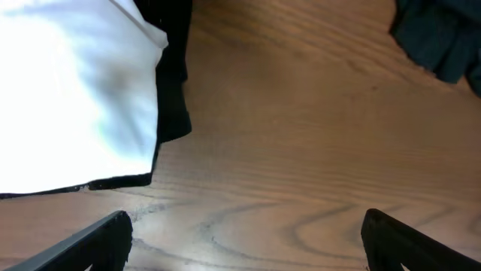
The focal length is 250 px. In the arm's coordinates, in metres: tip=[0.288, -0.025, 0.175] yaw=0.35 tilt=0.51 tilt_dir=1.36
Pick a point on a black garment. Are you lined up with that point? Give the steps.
Black garment: at (437, 25)
Spot straight below the gripper: (194, 160)
Error right in the picture: about 0.307 m
Error up in the picture: about 0.172 m
Picture right, in the arm's axes = (cos(yaw), sin(yaw)) = (cos(0.35), sin(0.35)) = (0.939, 0.343)
Picture up, in the arm's axes = (-sin(yaw), cos(yaw)) = (-0.343, 0.939)
Move = error right * picture right + error up * picture up = 0.307 * (0.939, 0.343) + 0.172 * (-0.343, 0.939) = (0.229, 0.267) m
Goal = tip + move = (0.288, -0.025) + (0.229, 0.267) = (0.517, 0.242) m
Length of the move = sqrt(0.229^2 + 0.267^2) = 0.352 m
Lined up (within 0.02 m)? 0.352 >= 0.02, so no
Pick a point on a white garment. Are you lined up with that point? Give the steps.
White garment: at (83, 46)
Spot straight below the gripper: (194, 160)
Error right in the picture: about -0.077 m
Error up in the picture: about 0.086 m
Picture right, in the arm's axes = (cos(yaw), sin(yaw)) = (cos(0.35), sin(0.35)) = (0.939, 0.343)
Picture up, in the arm's axes = (-sin(yaw), cos(yaw)) = (-0.343, 0.939)
Move = error right * picture right + error up * picture up = -0.077 * (0.939, 0.343) + 0.086 * (-0.343, 0.939) = (-0.102, 0.054) m
Goal = tip + move = (0.288, -0.025) + (-0.102, 0.054) = (0.186, 0.029) m
Length of the move = sqrt((-0.102)^2 + 0.054^2) = 0.115 m
Lined up (within 0.02 m)? 0.115 >= 0.02, so no
